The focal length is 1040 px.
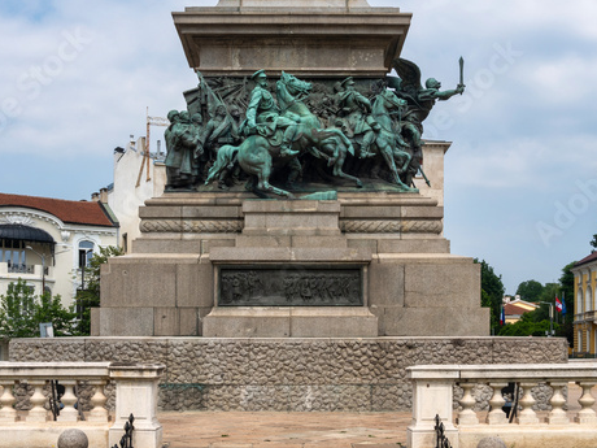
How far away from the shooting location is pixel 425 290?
60.7ft

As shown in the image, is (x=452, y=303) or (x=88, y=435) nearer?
(x=88, y=435)

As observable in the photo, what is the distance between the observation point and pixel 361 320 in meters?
17.5

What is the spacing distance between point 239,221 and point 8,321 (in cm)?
4096

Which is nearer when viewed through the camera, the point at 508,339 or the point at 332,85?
the point at 508,339

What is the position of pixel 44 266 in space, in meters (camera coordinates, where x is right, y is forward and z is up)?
(-17.17, 70.87, -2.87)

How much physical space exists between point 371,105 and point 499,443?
37.9 feet

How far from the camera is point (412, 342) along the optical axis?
55.6ft

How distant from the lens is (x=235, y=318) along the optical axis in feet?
57.5

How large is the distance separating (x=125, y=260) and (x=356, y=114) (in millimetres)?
5261

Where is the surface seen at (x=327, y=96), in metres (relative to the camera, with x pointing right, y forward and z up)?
(0.58, 20.58, 2.53)

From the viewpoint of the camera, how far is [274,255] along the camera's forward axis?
1790 cm

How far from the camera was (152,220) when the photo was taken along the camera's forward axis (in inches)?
781

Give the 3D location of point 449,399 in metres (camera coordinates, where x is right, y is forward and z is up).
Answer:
(1.74, 12.13, -2.00)

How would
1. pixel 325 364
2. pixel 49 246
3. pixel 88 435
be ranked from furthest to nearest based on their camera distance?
pixel 49 246 > pixel 325 364 > pixel 88 435

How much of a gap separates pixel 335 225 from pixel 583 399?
7.35 meters

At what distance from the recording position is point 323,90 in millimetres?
20618

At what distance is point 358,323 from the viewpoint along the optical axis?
1747cm

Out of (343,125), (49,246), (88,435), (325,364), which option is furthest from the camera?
(49,246)

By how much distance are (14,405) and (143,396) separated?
295 cm

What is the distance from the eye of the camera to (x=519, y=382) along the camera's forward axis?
12.4 metres

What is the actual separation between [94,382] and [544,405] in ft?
24.0

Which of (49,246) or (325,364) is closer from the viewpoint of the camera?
(325,364)
